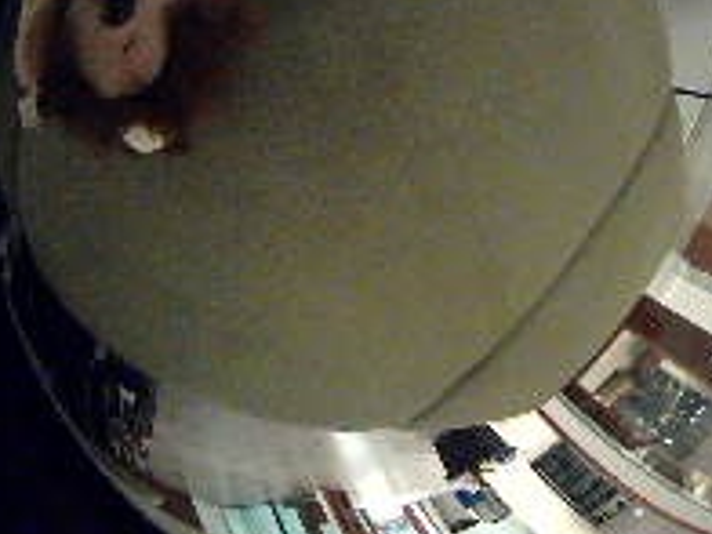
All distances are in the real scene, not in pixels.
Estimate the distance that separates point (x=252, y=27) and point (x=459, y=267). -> 22.7 centimetres
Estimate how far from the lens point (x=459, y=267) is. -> 23.5 centimetres
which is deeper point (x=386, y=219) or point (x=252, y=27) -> Point (x=386, y=219)
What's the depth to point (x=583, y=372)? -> 128.1 centimetres
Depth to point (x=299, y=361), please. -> 26.4 centimetres
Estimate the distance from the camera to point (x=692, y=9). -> 42.6 centimetres
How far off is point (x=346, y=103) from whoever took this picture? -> 14.0 centimetres
